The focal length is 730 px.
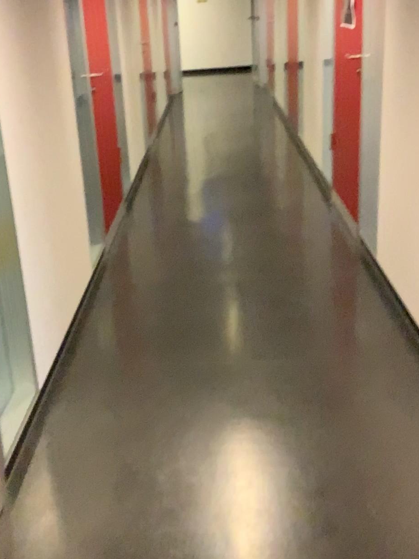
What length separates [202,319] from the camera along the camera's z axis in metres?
3.43

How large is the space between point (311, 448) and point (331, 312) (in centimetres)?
110

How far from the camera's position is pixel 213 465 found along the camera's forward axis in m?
2.37

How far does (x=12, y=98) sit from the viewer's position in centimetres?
251

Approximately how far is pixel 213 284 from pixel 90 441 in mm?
1469

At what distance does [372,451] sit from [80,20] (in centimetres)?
272

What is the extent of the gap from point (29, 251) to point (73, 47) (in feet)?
5.33

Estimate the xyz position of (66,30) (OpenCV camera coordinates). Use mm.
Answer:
(-737, -1290, 3687)

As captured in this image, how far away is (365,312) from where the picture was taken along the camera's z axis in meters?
3.46

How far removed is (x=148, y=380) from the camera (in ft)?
9.54

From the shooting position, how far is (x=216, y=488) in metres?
2.26

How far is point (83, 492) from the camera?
7.44 feet

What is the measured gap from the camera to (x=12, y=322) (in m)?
2.54

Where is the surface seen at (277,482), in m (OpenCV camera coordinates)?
(0.21, 0.62, 2.28)

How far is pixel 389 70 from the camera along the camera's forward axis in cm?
336

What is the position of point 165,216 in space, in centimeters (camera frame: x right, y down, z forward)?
(-30, -43, 495)

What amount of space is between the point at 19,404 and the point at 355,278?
1936 millimetres
